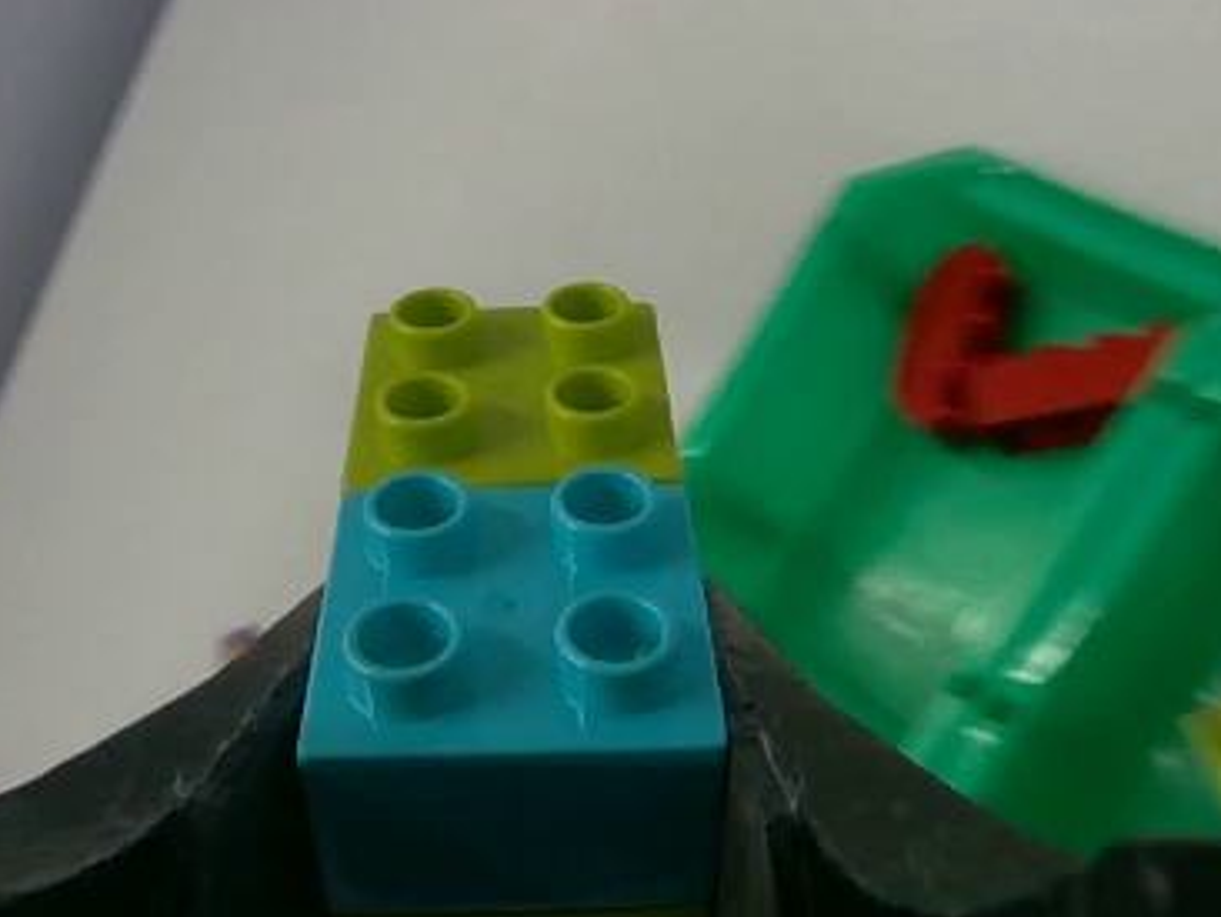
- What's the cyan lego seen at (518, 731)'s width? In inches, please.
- ~1.3 inches.
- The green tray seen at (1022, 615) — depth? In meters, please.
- ~0.327 meters.
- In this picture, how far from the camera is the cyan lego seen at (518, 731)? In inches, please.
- ~3.8 inches.
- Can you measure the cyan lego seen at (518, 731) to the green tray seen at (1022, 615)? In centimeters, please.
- ~26.0 centimeters.
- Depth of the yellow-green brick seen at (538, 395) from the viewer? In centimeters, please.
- ~13.1 centimeters.
